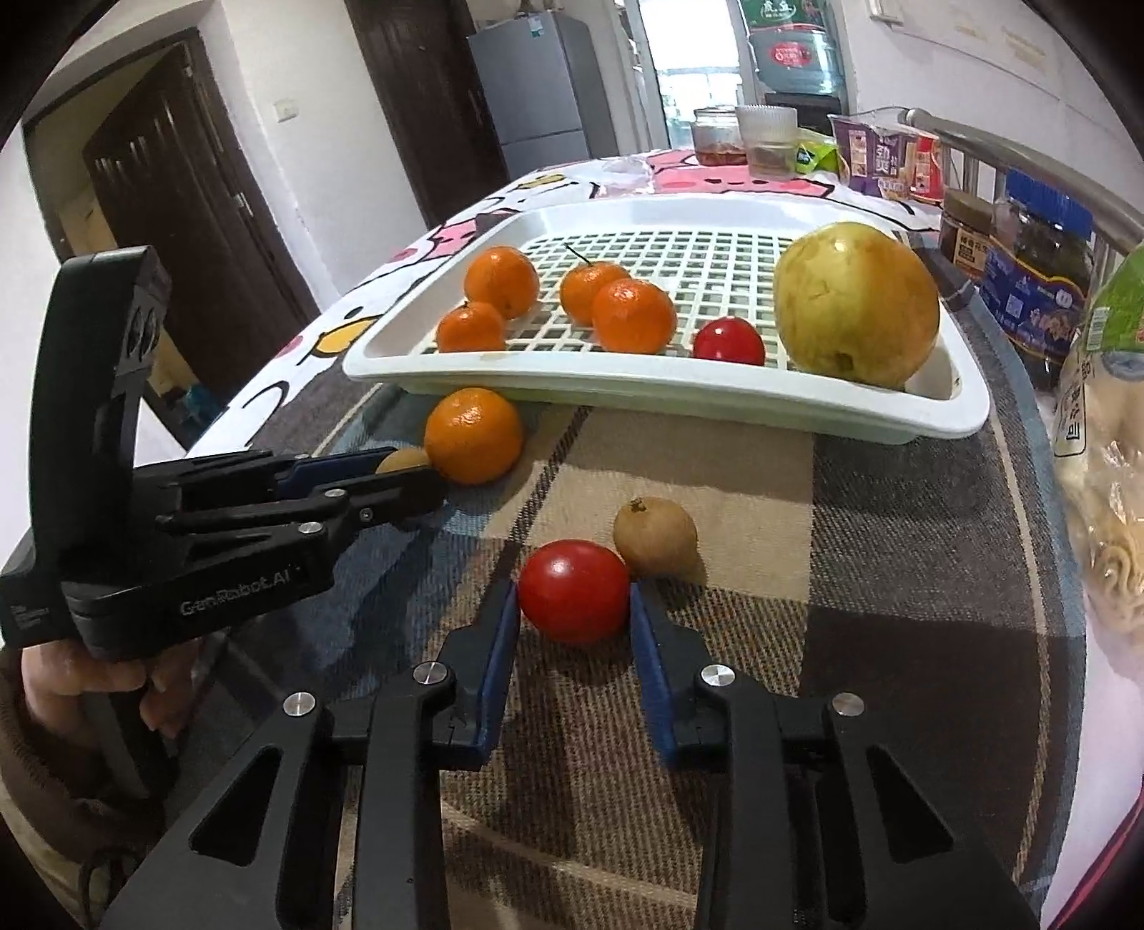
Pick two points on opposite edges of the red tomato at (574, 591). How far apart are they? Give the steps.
True size ≈ 2.9 cm
Edges: (574, 539), (574, 646)
Size in pixels = 646 - 539 = 107 px
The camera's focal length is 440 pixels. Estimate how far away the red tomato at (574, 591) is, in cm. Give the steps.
Distance = focal length × true size / size in pixels = 440 × 2.9 / 107 = 11.9 cm
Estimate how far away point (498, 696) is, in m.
0.079
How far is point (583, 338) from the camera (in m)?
0.217
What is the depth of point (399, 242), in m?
1.612
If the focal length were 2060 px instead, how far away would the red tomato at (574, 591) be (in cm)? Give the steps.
Distance = focal length × true size / size in pixels = 2060 × 2.9 / 107 = 55.8 cm
